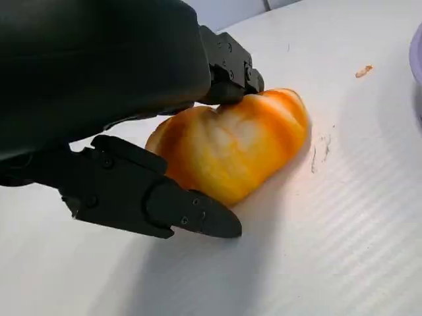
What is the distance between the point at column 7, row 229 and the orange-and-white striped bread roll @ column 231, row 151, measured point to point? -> approximately 29.6cm
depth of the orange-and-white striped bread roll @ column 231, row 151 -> approximately 13.7cm
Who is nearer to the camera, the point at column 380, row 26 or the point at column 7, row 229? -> the point at column 380, row 26
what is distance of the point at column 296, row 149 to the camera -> approximately 15.2cm
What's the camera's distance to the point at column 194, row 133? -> approximately 13.7cm
